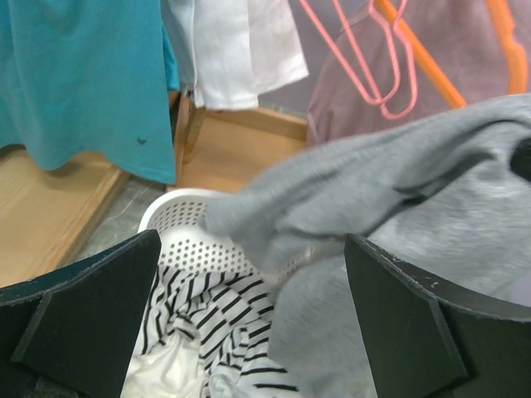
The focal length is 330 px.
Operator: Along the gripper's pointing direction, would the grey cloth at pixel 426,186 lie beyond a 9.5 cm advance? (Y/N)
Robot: N
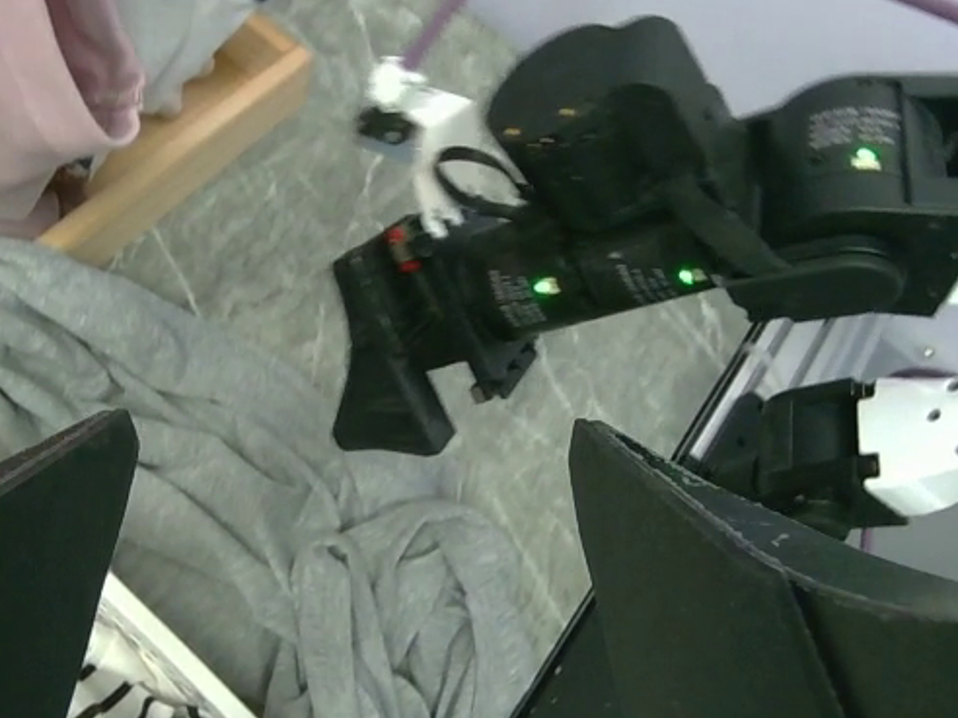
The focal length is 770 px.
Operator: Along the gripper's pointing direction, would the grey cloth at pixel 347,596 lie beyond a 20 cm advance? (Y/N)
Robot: N
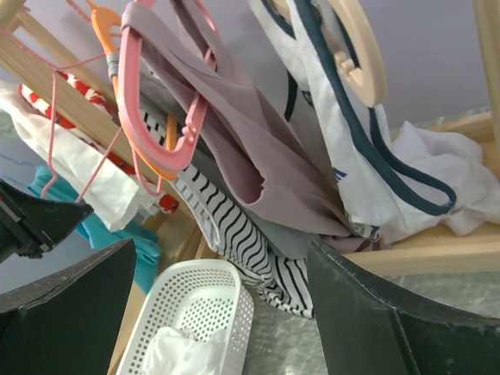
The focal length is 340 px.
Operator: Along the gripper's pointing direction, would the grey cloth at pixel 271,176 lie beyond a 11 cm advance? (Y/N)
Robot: Y
